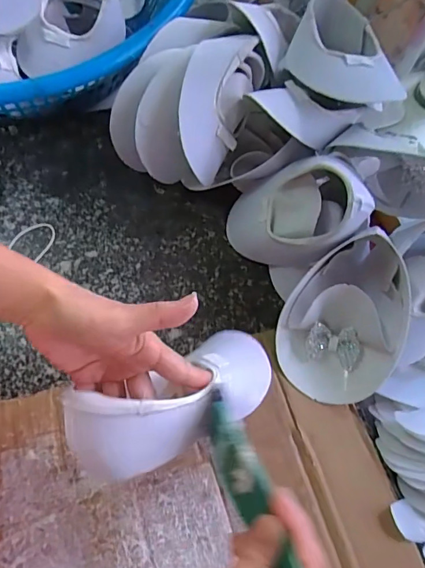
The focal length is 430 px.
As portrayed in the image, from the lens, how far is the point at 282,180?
17.60 inches

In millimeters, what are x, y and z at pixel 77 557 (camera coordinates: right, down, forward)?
(-106, 214, 339)

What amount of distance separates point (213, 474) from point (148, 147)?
322mm

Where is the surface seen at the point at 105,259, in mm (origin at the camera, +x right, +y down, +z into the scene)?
(-115, -26, 465)

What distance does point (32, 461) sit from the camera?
36.6cm

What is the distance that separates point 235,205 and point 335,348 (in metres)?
0.195

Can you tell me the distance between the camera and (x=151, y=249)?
474 mm

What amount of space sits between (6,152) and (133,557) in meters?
0.445

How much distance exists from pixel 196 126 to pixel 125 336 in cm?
26.0

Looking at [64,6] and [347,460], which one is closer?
[347,460]

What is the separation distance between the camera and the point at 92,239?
1.550ft

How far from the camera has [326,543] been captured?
0.359 meters

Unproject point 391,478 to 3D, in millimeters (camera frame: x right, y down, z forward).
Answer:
(162, 175, 391)

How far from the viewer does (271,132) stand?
0.513 meters

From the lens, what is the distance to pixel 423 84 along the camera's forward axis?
0.627 metres

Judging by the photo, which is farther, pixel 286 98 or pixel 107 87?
pixel 107 87

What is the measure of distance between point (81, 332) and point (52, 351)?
4.3 centimetres

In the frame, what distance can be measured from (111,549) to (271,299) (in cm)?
26.5

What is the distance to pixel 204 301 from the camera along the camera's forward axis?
453 millimetres

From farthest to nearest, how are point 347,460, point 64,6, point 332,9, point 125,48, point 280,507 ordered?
point 64,6
point 332,9
point 125,48
point 347,460
point 280,507

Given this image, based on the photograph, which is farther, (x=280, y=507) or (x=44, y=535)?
(x=44, y=535)

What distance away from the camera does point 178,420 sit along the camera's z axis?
29.8cm

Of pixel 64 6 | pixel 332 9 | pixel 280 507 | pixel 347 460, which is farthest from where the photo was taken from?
pixel 64 6
